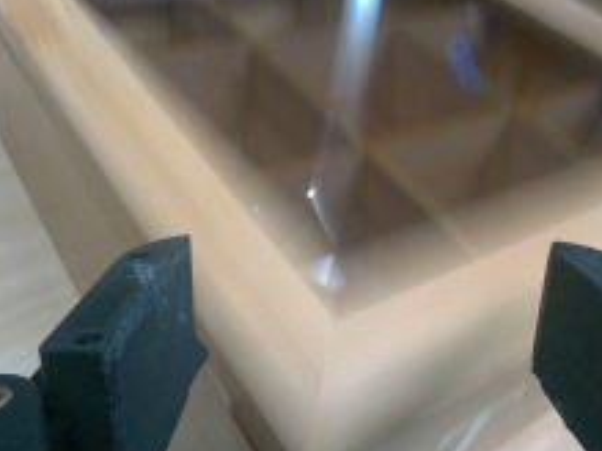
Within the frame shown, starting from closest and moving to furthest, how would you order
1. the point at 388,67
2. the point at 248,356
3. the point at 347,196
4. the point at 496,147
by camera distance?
the point at 248,356 < the point at 347,196 < the point at 496,147 < the point at 388,67

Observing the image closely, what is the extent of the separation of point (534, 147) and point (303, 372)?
0.152 metres

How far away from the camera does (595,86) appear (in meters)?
0.233

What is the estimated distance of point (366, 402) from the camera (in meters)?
0.109

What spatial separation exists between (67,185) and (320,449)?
0.122m

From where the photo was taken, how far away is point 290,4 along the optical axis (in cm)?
29.6

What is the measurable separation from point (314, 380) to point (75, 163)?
100 mm

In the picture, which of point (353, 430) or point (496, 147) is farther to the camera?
point (496, 147)

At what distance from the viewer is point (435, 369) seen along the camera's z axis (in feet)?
0.391

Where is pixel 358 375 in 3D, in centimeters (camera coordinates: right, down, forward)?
(1.1, 2.8, 10.9)

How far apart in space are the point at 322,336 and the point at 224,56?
13.8 cm

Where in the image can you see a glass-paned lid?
[391, 210]

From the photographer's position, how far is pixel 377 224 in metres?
0.188

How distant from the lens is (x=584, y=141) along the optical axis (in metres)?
0.218

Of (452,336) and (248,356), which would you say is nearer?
(248,356)

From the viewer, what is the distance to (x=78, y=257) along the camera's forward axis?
201 mm

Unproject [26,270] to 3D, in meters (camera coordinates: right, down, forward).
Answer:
(-0.102, 0.017, 0.223)

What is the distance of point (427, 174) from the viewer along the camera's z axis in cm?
21.2
